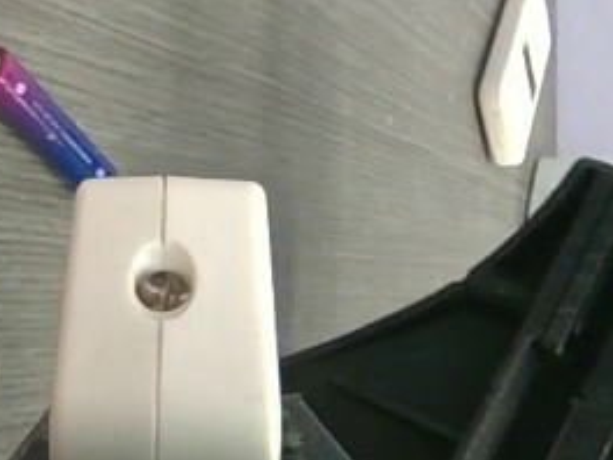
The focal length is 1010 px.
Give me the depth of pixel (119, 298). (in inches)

3.6

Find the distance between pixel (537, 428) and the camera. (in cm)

24.5

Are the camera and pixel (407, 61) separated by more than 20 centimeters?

Yes

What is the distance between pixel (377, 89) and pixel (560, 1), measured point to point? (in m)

0.448

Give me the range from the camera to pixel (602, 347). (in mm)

244

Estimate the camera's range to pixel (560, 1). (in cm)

81.9

